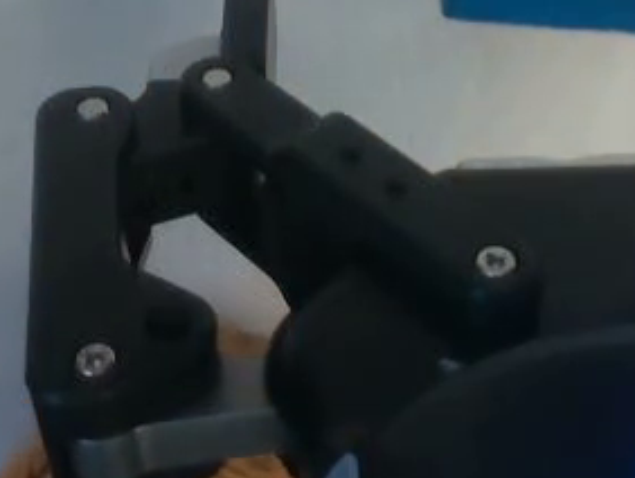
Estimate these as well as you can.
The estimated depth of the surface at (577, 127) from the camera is 36 centimetres.
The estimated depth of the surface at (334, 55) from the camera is 35 centimetres.
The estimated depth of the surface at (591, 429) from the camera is 11 centimetres.
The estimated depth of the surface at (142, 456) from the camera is 15 centimetres.
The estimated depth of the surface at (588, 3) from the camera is 27 centimetres.
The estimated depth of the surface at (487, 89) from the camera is 35 centimetres.
